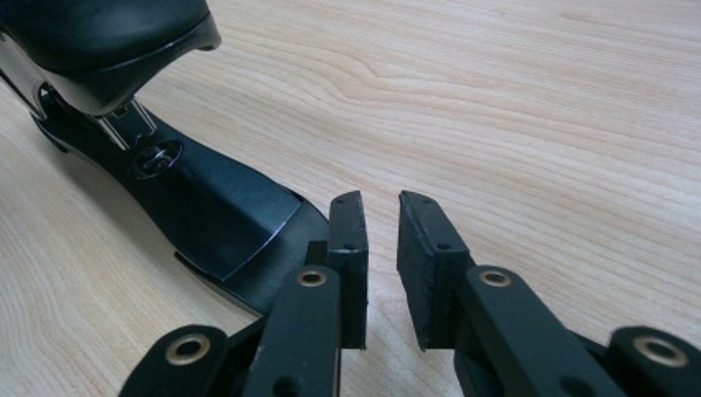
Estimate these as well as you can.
1. Could you estimate how far the point at [551, 186] is from the camera in mm? Number only.
150
2. What's the range from the camera to the point at [493, 20] in mm? Number only.
239
3. what is distance of the point at [169, 71] to the camera
[mm] Number only.
265
4. Could you tell me how far apart the point at [551, 101] and the point at [424, 336] really are in mm? Number only.
157
